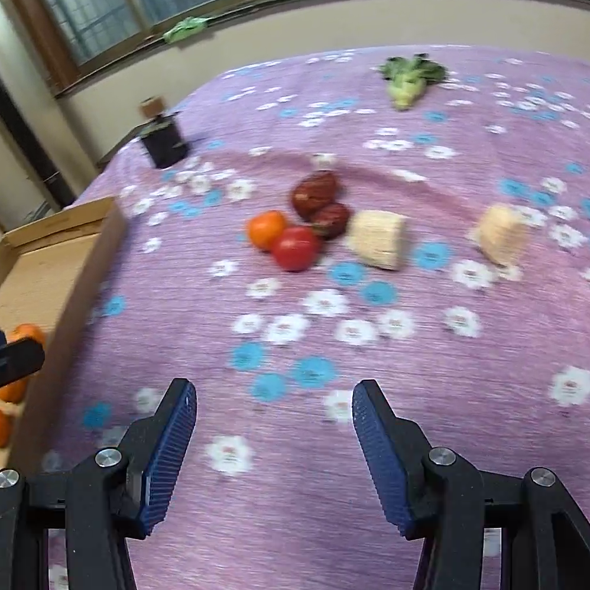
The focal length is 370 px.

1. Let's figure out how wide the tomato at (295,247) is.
2.8cm.
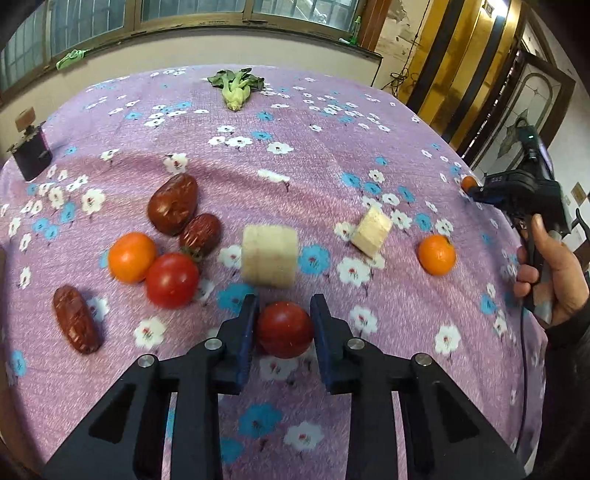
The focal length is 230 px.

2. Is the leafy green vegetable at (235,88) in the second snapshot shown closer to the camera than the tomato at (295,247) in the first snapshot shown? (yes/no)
No.
